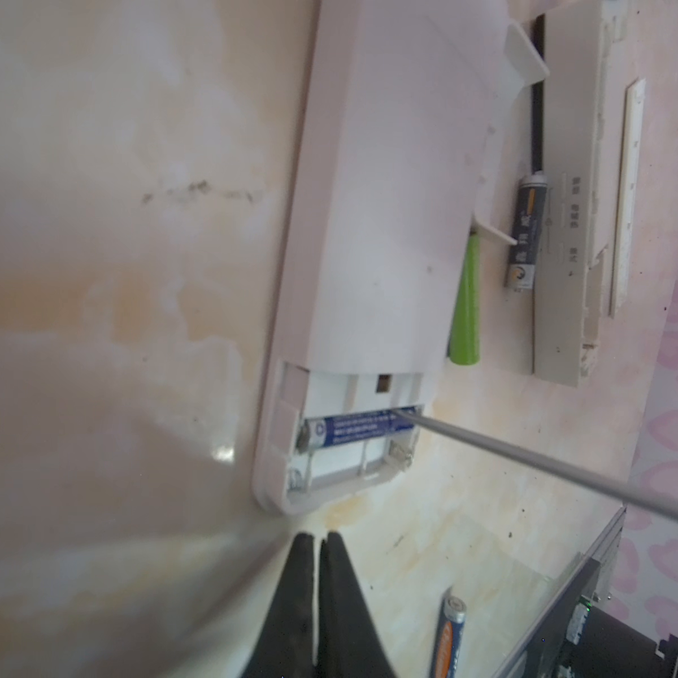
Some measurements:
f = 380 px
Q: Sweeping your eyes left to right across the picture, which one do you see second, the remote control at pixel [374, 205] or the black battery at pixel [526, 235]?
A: the black battery
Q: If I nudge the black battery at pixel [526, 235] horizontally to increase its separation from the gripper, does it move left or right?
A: right
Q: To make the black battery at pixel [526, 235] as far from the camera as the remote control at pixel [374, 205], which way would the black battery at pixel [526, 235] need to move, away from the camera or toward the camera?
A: toward the camera
